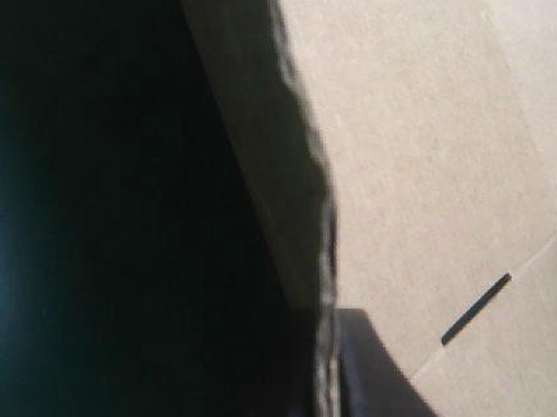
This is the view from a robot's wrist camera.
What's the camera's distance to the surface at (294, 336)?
10.5 centimetres
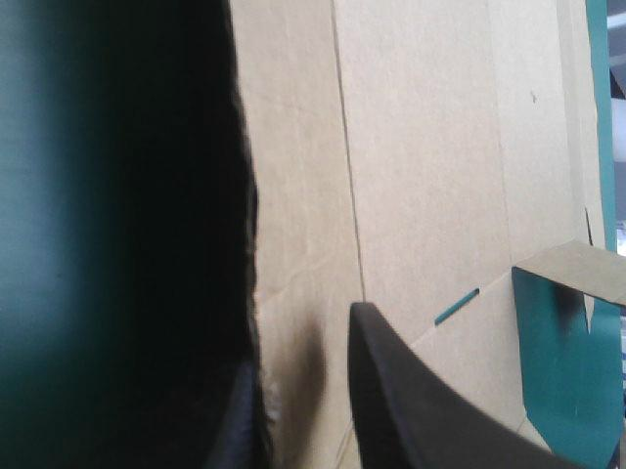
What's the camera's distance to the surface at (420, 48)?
21.8 centimetres
